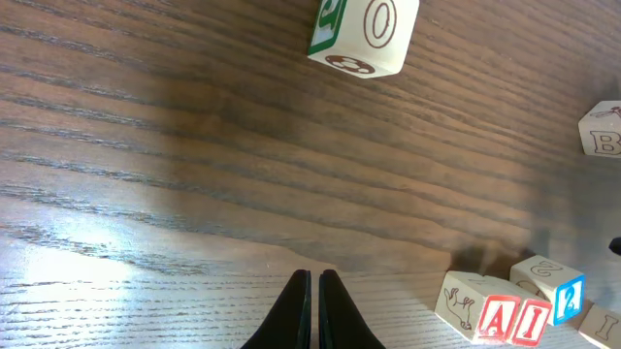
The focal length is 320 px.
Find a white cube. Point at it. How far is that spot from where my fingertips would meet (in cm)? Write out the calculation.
Where the fingertips would meet: pixel (309, 286), depth ~ 9.5 cm
White cube: pixel (600, 124), depth ~ 21.0 cm
Ahead = object depth - fingertip depth = 21.0 - 9.5 = 11.5 cm
Right of the fingertips ~ 19.5 cm
Down from the fingertips ~ -6.8 cm
Straight-line distance = sqrt(ahead**2 + right**2 + down**2) = sqrt(11.5**2 + 19.5**2 + (-6.8)**2) = 23.6 cm
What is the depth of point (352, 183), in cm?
16.0
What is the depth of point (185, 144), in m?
0.127
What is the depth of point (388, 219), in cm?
17.3
